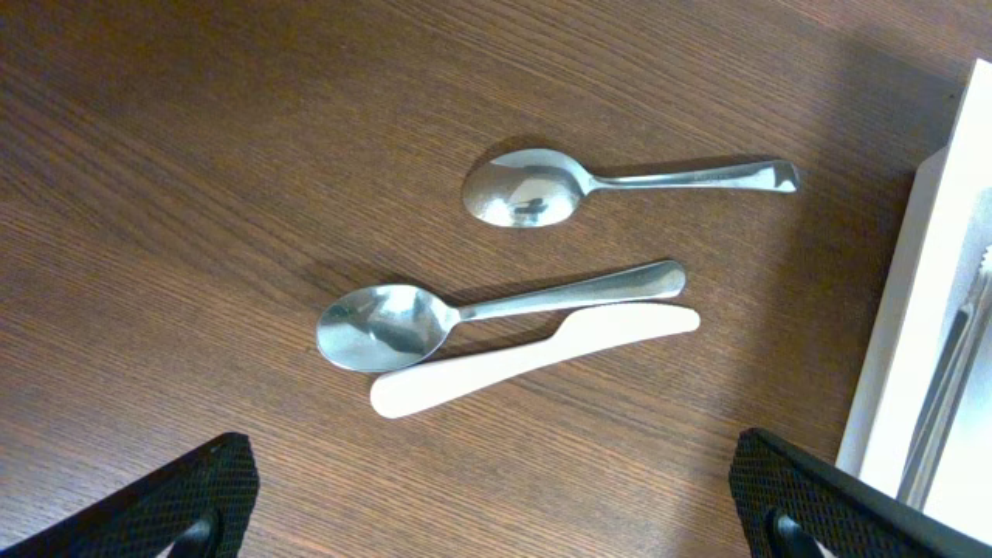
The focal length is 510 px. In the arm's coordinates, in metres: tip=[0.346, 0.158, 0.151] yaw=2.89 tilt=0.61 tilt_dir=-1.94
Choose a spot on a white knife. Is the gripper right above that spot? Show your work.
White knife: pixel (422, 386)
Where the gripper would land: (469, 395)
Offset right in the image ≈ -0.024 m
Offset up in the image ≈ 0.004 m
Image right, in the arm's axes = (cos(yaw), sin(yaw)) = (cos(2.89), sin(2.89)) = (-0.969, 0.249)
Image up, in the arm's axes = (-sin(yaw), cos(yaw)) = (-0.249, -0.969)
Move = offset right × image right + offset up × image up = -0.024 × (-0.969, 0.249) + 0.004 × (-0.249, -0.969) = (0.022, -0.010) m
New position = tip + move = (0.346, 0.158) + (0.022, -0.010) = (0.368, 0.148) m
Length of the move = √(0.022² + (-0.010)²) = 0.024 m
Lined up (within 0.02 m)? 0.024 ≥ 0.02, so no
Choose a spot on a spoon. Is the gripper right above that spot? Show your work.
Spoon: pixel (524, 191)
Where the gripper would land: (469, 395)
Offset right in the image ≈ 0.027 m
Offset up in the image ≈ 0.105 m
Image right, in the arm's axes = (cos(yaw), sin(yaw)) = (cos(2.89), sin(2.89)) = (-0.969, 0.249)
Image up, in the arm's axes = (-sin(yaw), cos(yaw)) = (-0.249, -0.969)
Move = offset right × image right + offset up × image up = 0.027 × (-0.969, 0.249) + 0.105 × (-0.249, -0.969) = (-0.052, -0.095) m
New position = tip + move = (0.346, 0.158) + (-0.052, -0.095) = (0.294, 0.063) m
Length of the move = √((-0.052)² + (-0.095)²) = 0.108 m
Lined up (within 0.02 m)? 0.108 ≥ 0.02, so no
